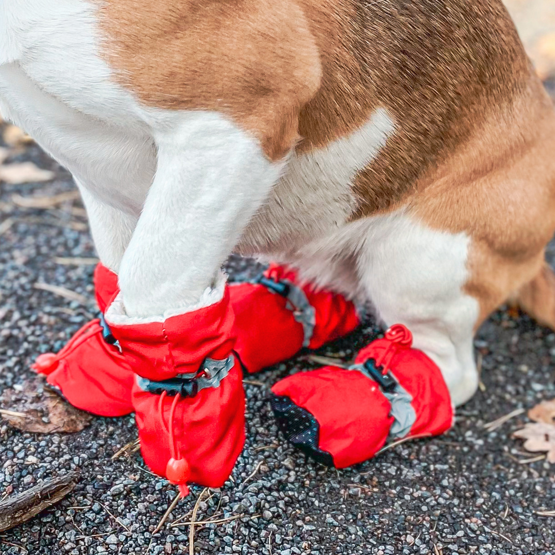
Can you estimate how long the red dog boot @ [186, 388] is in centimetres? Format: JSON
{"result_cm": 9.8}
what is distance between the drawstring cord @ [175, 460] and the red dog boot @ [186, 388]
[centimetres] Format: JSON
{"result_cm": 4.0}
Determine the physical width of the red dog boot @ [186, 388]. [centimetres] Format: JSON
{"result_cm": 6.2}
Given the red dog boot @ [186, 388] and the stick @ [62, 292], return the one farther from the camera. Format: JSON
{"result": "stick"}
Give me the direct distance from the stick @ [62, 292] to the gray reflective strip @ [202, 382]. [centimetres] Format: JSON
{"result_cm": 28.6}
